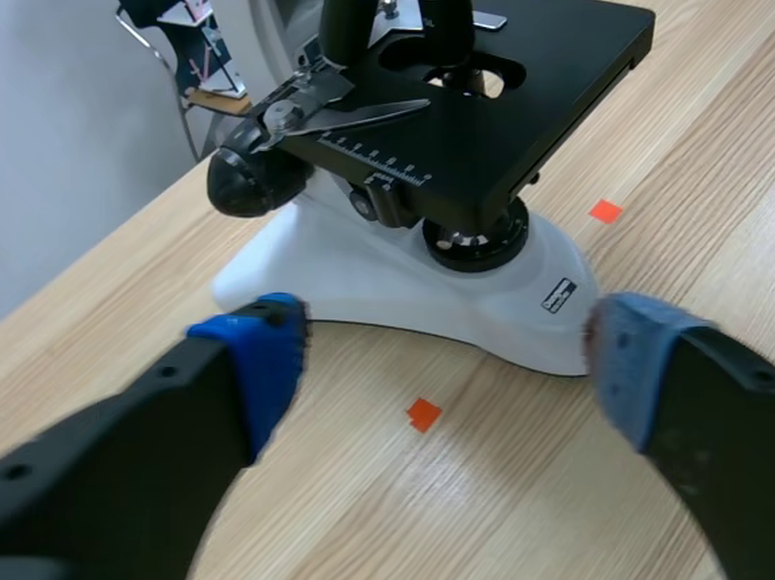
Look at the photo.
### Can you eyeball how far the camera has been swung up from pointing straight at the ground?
About 39 degrees.

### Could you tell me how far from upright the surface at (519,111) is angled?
About 88 degrees.

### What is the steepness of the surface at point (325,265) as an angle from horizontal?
About 28 degrees.

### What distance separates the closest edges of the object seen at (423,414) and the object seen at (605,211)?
About 19.4 cm.

